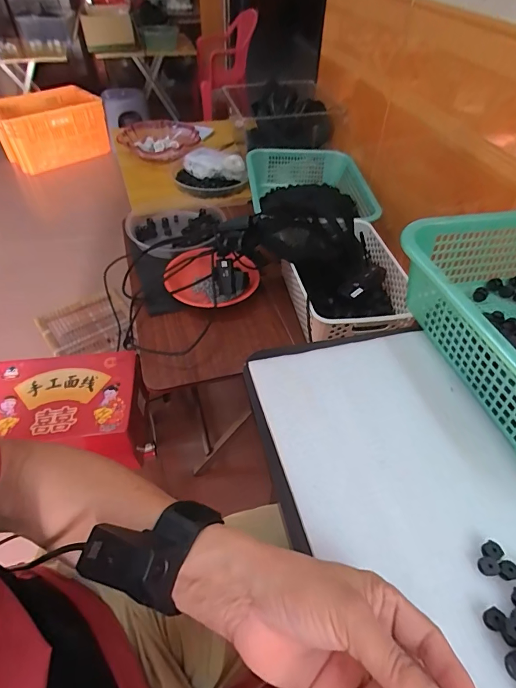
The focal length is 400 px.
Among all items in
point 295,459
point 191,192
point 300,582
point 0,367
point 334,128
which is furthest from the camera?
point 334,128

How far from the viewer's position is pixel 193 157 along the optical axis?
117.0 cm

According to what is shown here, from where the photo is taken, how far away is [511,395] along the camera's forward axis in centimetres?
36.6

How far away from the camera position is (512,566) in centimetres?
31.0

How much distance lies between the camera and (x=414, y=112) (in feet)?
3.251

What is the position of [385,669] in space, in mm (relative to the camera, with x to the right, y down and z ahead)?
(65, 166, 206)

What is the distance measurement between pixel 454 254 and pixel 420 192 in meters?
0.681

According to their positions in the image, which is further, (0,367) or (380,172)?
(380,172)

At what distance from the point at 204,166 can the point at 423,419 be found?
1.014 meters

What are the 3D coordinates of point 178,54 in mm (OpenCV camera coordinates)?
(-444, -1610, 2243)

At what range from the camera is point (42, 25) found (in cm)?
192.2

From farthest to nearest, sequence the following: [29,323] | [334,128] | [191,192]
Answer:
[29,323] > [334,128] > [191,192]

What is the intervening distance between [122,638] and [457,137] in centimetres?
116.1

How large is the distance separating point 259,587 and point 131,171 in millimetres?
1281

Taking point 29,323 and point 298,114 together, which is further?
point 29,323

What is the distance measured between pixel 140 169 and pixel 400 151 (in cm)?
75.3

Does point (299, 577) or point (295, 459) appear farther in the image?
point (295, 459)

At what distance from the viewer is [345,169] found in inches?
46.00

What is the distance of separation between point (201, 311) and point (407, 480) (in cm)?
53.7

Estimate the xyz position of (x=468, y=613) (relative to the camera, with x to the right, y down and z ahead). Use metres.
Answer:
(0.154, 0.197, 0.295)

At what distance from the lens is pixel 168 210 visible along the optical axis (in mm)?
1050

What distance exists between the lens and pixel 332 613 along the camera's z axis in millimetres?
222

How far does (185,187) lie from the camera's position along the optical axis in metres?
1.109
